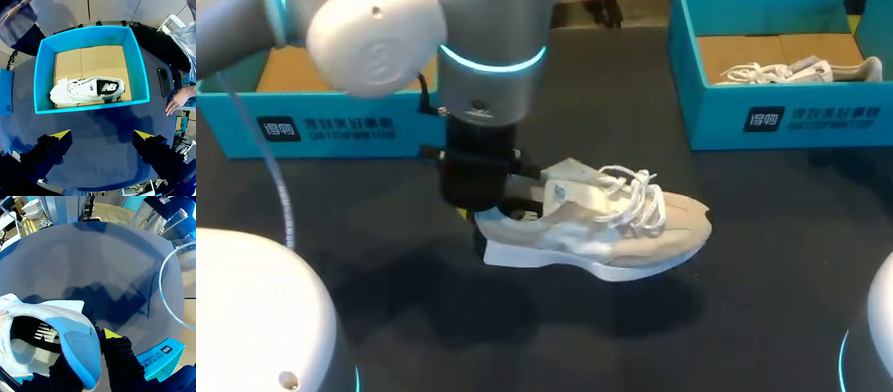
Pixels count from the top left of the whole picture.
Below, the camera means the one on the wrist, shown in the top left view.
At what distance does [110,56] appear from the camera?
37.4 cm

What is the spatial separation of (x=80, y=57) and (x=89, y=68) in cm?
7.3

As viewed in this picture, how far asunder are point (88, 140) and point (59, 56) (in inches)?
17.14

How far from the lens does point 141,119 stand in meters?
0.36

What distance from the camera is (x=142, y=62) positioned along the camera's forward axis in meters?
0.24

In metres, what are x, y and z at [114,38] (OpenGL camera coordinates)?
(0.071, 0.273, -0.320)

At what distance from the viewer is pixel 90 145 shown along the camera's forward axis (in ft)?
1.18

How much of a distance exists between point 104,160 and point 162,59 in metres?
0.66

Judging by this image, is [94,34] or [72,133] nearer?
[94,34]

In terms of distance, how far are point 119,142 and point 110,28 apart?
0.50 m

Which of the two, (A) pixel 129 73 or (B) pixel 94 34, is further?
(A) pixel 129 73

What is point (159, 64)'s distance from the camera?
1.234 feet

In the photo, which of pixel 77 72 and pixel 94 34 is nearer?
pixel 94 34

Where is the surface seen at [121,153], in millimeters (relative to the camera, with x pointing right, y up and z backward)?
(115, -279, -357)

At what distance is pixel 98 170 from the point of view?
352 millimetres

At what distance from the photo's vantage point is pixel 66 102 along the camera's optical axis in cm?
30.3

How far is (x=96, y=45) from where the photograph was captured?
37.1cm

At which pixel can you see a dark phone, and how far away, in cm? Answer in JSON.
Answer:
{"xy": [164, 81], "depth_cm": 36.5}
